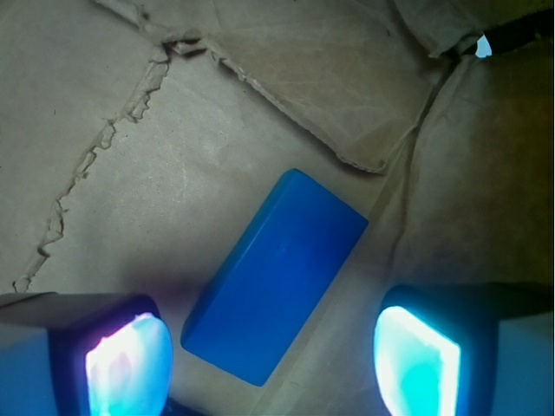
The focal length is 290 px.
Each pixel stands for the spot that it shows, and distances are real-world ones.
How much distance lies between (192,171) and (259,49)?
46mm

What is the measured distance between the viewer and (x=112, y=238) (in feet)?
0.305

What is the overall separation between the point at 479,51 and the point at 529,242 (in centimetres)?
6.1

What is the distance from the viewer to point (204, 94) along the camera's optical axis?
0.095m

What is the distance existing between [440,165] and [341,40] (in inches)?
2.21

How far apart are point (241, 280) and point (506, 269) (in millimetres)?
73

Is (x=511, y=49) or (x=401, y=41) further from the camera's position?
(x=401, y=41)

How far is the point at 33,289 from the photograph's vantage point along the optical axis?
0.297ft

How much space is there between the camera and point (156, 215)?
0.310 feet

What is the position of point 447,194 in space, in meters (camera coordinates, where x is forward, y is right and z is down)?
(0.091, 0.060, -0.006)

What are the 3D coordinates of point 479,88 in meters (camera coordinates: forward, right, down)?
(0.085, 0.069, -0.039)

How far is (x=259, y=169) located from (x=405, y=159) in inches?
2.07

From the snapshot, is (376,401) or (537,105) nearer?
(537,105)

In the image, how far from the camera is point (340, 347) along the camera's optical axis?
0.104m

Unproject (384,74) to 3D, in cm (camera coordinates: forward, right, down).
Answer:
(9.9, 4.3, -4.9)

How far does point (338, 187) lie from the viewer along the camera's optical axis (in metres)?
0.102

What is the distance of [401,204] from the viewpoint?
0.336 feet

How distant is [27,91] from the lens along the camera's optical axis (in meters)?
0.088

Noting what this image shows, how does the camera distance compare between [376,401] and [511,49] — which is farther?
[376,401]

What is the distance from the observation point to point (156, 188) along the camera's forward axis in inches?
3.71

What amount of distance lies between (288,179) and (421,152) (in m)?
0.049
